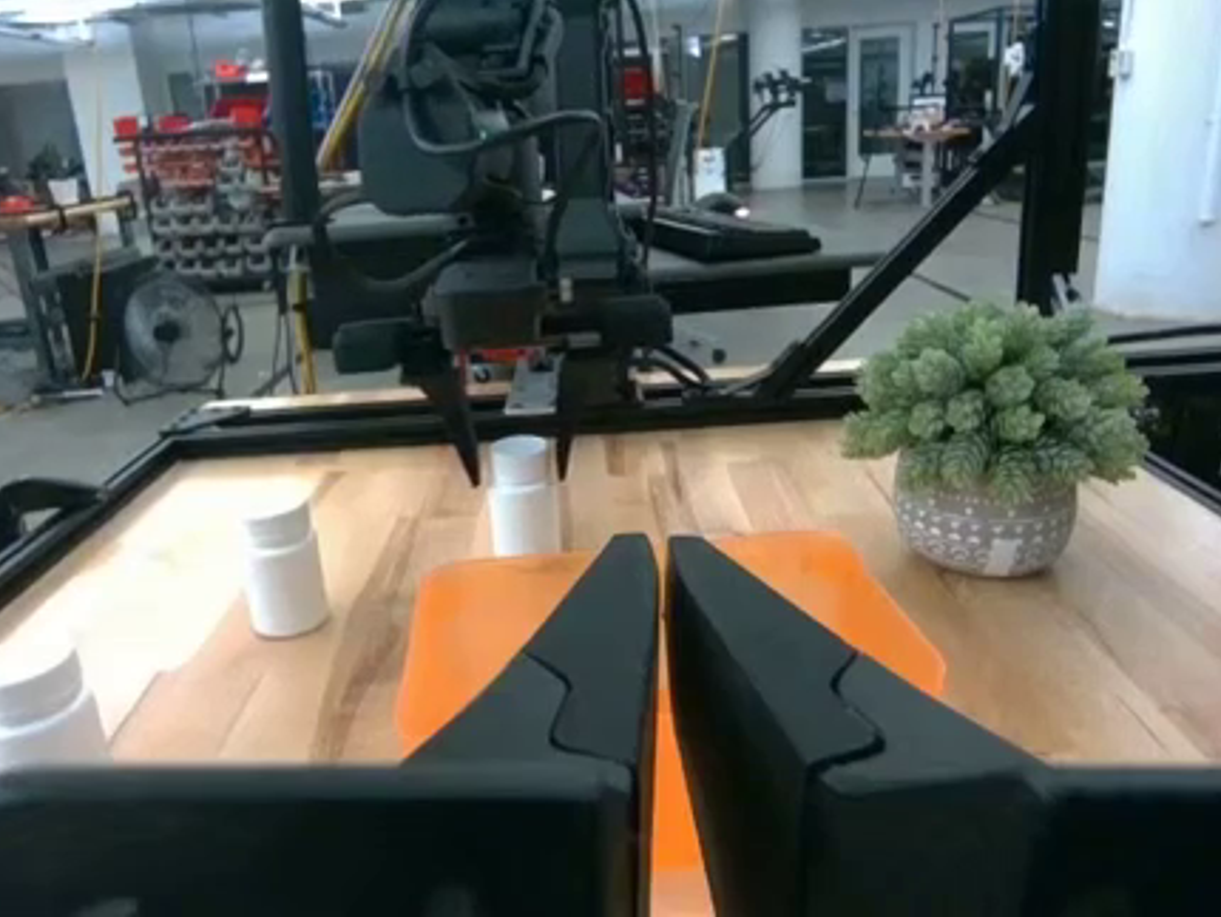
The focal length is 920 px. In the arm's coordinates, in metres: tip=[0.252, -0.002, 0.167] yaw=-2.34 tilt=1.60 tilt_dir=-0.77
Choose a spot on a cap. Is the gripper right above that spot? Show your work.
Cap: pixel (29, 674)
Where the gripper would land: below the picture
Offset right in the picture ≈ -0.218 m
Offset up in the picture ≈ 0.184 m
Picture right, in the arm's axes = (cos(yaw), sin(yaw)) = (cos(-2.34), sin(-2.34)) = (-0.696, -0.718)
Picture up, in the arm's axes = (-sin(yaw), cos(yaw)) = (0.718, -0.696)
Move = offset right × picture right + offset up × picture up = -0.218 × (-0.696, -0.718) + 0.184 × (0.718, -0.696) = (0.284, 0.028) m
Target = tip + move = (0.252, -0.002) + (0.284, 0.028) = (0.536, 0.026) m
Length of the move = √(0.284² + 0.028²) = 0.285 m
Lined up (within 0.02 m)? 0.285 ≥ 0.02, so no
